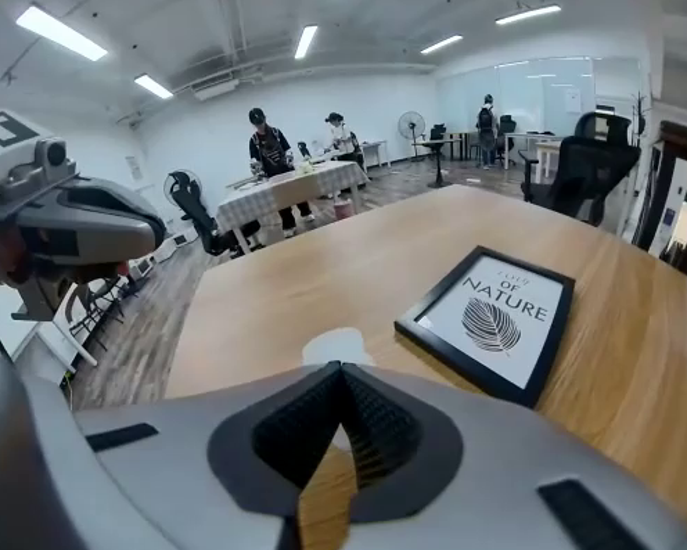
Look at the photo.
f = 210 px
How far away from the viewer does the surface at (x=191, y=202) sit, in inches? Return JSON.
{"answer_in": 69.9}

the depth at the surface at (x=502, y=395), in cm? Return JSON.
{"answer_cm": 14.8}

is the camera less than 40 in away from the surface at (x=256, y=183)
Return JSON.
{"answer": false}

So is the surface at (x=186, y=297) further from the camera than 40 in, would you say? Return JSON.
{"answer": true}

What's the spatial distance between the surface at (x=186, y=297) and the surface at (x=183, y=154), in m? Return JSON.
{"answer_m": 4.361}

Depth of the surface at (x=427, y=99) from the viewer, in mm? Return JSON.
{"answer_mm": 5140}

